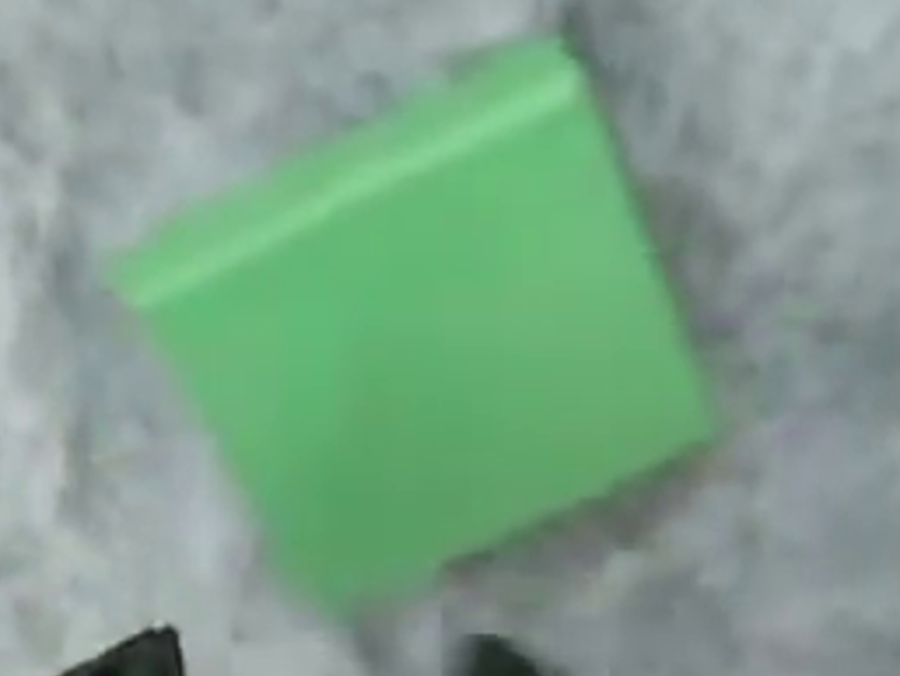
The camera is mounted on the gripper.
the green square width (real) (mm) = 38
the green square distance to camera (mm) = 128
